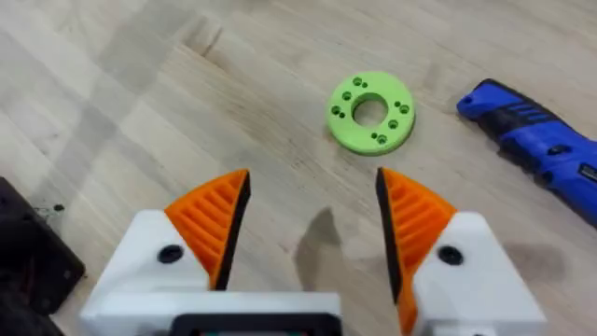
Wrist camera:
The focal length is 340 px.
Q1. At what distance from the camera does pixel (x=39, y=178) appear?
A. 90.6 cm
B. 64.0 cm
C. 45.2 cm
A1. C

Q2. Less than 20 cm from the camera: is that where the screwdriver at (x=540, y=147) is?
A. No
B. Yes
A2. A

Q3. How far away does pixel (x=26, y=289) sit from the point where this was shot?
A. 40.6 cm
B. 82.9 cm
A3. A

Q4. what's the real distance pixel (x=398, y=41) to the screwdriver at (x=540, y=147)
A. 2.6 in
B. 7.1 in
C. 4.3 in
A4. B

